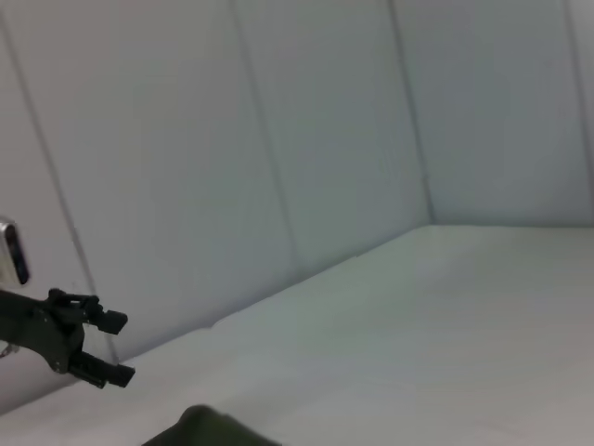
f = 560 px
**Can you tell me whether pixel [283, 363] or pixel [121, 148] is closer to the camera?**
Comparing how far pixel [283, 363] and pixel [121, 148] are from the camera, the nearer is pixel [283, 363].

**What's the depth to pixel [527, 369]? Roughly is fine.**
The range from the camera to pixel [527, 369] is 59 cm.

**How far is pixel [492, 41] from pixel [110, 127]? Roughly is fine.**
distance from pixel [492, 41] to pixel [110, 127] is roughly 68 cm

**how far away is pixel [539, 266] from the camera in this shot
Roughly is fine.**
The camera is separated from pixel [539, 266] by 88 cm.

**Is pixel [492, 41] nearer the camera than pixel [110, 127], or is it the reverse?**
Of pixel [492, 41] and pixel [110, 127], the lower depth value goes to pixel [110, 127].

